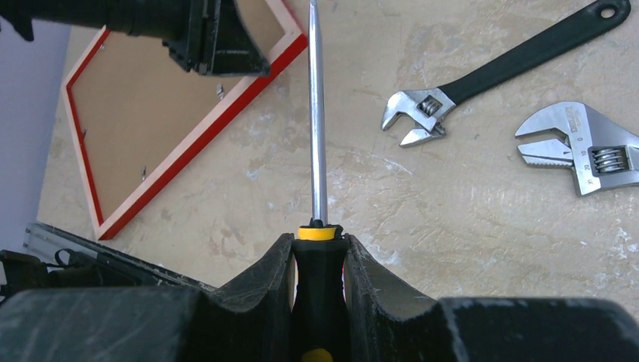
Query: Say the depth of the black-and-yellow screwdriver located at 316,113.
(A) 12.1 cm
(B) 86.8 cm
(C) 23.3 cm
(D) 45.0 cm
Result: (A) 12.1 cm
Query: Report the depth value at the spot at 309,179.
(A) 34.4 cm
(B) 60.6 cm
Result: (A) 34.4 cm
Query: As seen in the photo, which lies farther from the camera: the spot at 90,174 or the spot at 588,148?
(A) the spot at 588,148
(B) the spot at 90,174
Result: (B) the spot at 90,174
Query: Which object, the spot at 117,83 or the spot at 272,149, has more distance to the camera?
(A) the spot at 117,83
(B) the spot at 272,149
Result: (A) the spot at 117,83
Query: How far apart, point to point, are the black-and-yellow screwdriver located at 316,113 and the spot at 16,139?
(A) 78.4 cm
(B) 167.8 cm
Result: (A) 78.4 cm
Query: Compare the depth of the spot at 118,216 and the spot at 16,139; which is closer to the camera?
(A) the spot at 16,139
(B) the spot at 118,216
Result: (B) the spot at 118,216
Query: How far apart are the spot at 272,149 and the spot at 309,179 in real space, point to point?
(A) 6.2 cm
(B) 27.8 cm
(C) 13.1 cm
Result: (A) 6.2 cm
